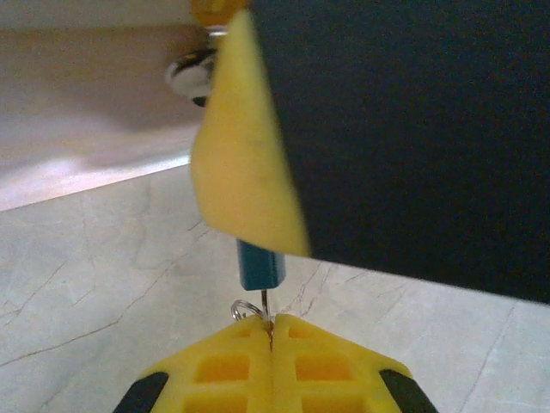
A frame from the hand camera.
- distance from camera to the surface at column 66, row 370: 92 mm.
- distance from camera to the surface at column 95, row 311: 99 mm.
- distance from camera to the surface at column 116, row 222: 110 mm.
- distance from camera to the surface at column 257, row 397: 56 mm.
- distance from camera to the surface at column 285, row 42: 46 mm.
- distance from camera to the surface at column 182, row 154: 127 mm.
